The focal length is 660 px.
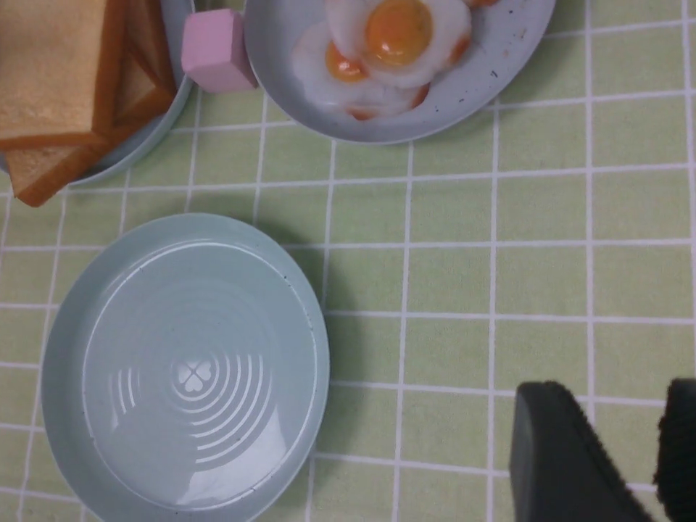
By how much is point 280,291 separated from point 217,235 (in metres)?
0.053

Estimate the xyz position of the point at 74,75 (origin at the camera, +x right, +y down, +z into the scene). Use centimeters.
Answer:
(-15.8, -10.8, 38.5)

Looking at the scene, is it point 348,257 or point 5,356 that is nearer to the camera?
point 348,257

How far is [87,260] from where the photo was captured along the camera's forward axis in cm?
43.9

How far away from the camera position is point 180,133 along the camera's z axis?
1.432 ft

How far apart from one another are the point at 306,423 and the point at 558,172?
194mm

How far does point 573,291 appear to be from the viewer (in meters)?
0.338

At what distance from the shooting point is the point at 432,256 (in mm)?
366

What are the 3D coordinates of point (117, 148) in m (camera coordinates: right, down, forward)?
(-0.152, -0.074, 0.436)

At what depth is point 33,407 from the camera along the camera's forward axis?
0.428 m

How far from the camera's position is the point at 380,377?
361 millimetres

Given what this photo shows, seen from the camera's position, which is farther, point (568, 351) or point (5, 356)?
point (5, 356)

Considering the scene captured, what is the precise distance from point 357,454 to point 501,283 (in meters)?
0.121

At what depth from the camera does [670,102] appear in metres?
0.343

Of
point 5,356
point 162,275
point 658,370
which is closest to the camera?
point 658,370

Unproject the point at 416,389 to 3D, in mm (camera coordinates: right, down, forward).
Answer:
(37, 70, 353)

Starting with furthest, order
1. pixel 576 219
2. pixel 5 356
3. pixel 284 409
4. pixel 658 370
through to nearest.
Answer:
pixel 5 356, pixel 284 409, pixel 576 219, pixel 658 370

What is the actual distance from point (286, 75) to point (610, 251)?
0.217 m

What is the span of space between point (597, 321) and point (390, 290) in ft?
0.358

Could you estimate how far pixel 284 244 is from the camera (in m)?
0.396

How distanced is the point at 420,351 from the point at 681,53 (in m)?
0.207

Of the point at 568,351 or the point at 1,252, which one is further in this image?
the point at 1,252

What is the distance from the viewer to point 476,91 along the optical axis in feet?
1.218
